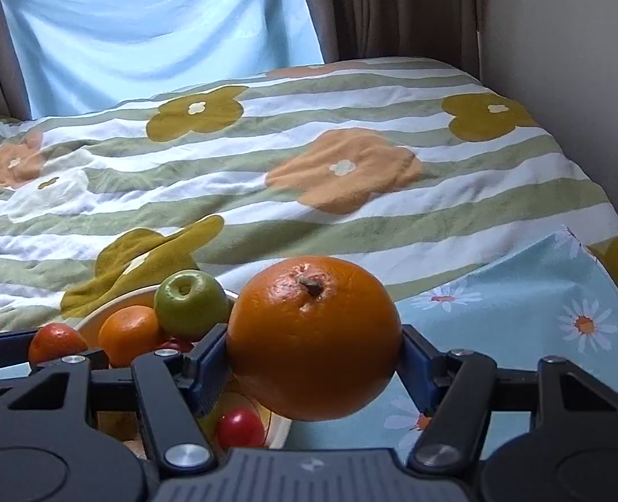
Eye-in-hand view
Comparing how far the point at <152, 231> and the point at <142, 28> are from the camera, the farther is the point at <142, 28>.
The distance between the lens and the point at <394, 32> is 1269 millimeters.
Comparing the point at <121, 96> with the point at <393, 249>, the object at greater depth is the point at <121, 96>.
The distance between the lens and the point at <276, 280> is 125 millimeters.
